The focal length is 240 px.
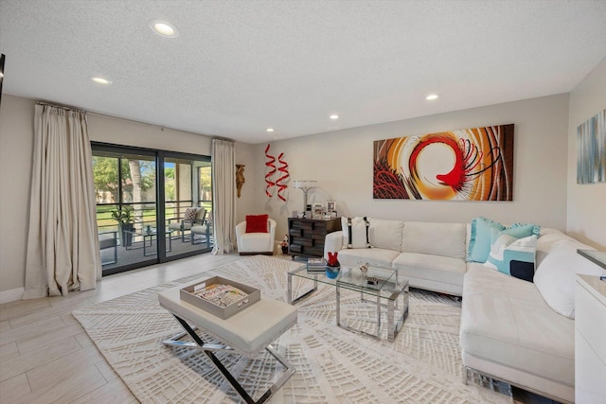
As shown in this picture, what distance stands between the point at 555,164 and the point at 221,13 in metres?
3.81

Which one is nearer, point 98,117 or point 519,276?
point 519,276

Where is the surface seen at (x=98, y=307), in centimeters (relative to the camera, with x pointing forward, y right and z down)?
(266, -226, 116)

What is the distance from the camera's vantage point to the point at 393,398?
1486 millimetres

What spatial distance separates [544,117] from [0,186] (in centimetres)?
641

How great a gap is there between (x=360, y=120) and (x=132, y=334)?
3879 mm

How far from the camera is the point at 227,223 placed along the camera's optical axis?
16.8 ft

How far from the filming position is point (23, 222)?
2947 mm

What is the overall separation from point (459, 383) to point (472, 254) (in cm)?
173

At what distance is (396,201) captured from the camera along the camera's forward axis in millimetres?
3947

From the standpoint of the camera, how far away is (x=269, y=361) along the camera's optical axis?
71.4 inches

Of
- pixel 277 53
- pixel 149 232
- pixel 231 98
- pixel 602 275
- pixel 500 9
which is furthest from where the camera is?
pixel 149 232

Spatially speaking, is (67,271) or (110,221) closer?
(67,271)

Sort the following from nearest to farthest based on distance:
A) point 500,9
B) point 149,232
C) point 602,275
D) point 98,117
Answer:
point 602,275 < point 500,9 < point 98,117 < point 149,232

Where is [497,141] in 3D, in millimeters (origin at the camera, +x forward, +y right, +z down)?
(3109, 2503, -780)

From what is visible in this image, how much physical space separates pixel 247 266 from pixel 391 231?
2.40 meters

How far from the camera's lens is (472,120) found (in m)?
3.29

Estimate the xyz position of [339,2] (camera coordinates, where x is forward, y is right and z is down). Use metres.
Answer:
(1.42, 0.21, -1.17)

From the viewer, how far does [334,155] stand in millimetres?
4586

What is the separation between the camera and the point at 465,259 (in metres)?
3.00

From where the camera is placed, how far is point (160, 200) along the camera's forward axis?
4.25m

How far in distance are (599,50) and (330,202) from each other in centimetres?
345

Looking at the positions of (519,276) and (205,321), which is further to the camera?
(519,276)
